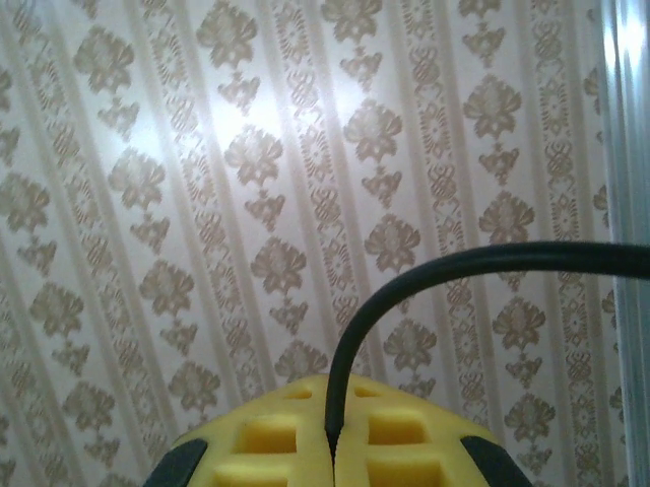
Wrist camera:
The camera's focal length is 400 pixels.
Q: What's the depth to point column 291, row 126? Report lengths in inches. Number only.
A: 18.0
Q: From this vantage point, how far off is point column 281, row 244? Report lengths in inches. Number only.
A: 18.9
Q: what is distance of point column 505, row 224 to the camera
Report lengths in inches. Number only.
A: 18.9
